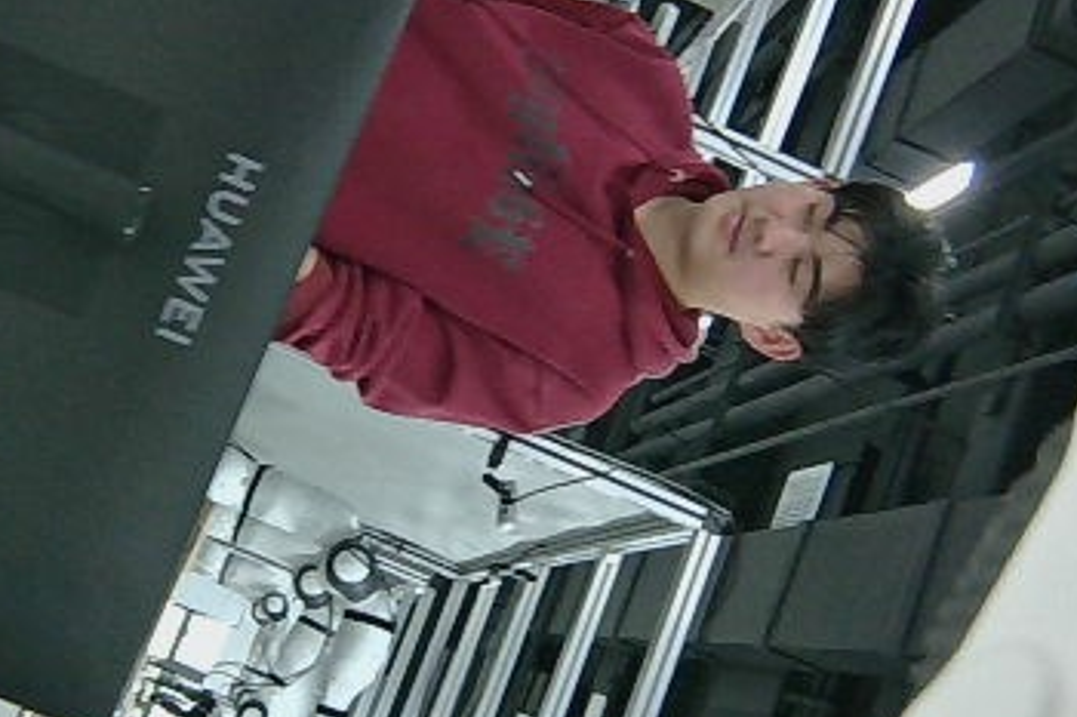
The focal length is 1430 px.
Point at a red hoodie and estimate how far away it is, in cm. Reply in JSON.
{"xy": [487, 290], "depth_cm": 152.8}
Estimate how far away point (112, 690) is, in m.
0.772
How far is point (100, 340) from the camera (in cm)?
76.4
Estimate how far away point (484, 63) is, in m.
1.483
